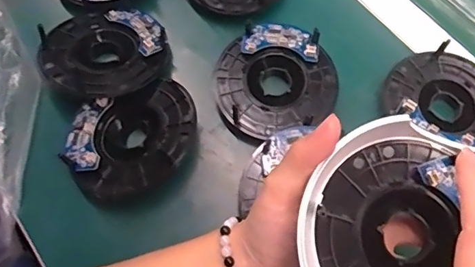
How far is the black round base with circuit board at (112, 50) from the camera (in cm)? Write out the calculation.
Edges: (38, 64), (170, 48)
Actual span ≈ 11.0 cm
Apparent span = sqrt((170 - 38)^2 + (64 - 48)^2) = 133 px
Focal length ≈ 460 px
Distance = focal length * actual span / apparent span = 460 * 11.0 / 133 = 38.0 cm
